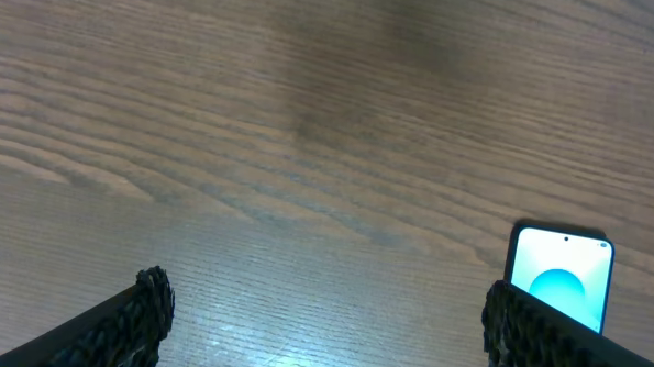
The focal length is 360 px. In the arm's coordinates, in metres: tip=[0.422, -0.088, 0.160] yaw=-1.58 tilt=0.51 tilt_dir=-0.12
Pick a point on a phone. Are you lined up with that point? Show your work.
Phone: pixel (561, 254)
Going straight down, the gripper lands at: (310, 235)
Error right in the image ≈ 0.185 m
Error up in the image ≈ -0.011 m
Image right, in the arm's axes = (cos(yaw), sin(yaw)) = (cos(-1.58), sin(-1.58)) = (-0.009, -1.000)
Image up, in the arm's axes = (-sin(yaw), cos(yaw)) = (1.000, -0.009)
Move = error right × image right + error up × image up = 0.185 × (-0.009, -1.000) + (-0.011) × (1.000, -0.009) = (-0.013, -0.185) m
Goal = tip + move = (0.422, -0.088) + (-0.013, -0.185) = (0.409, -0.273) m
Length of the move = √((-0.013)² + (-0.185)²) = 0.185 m
Lined up (within 0.02 m)? 0.185 ≥ 0.02, so no
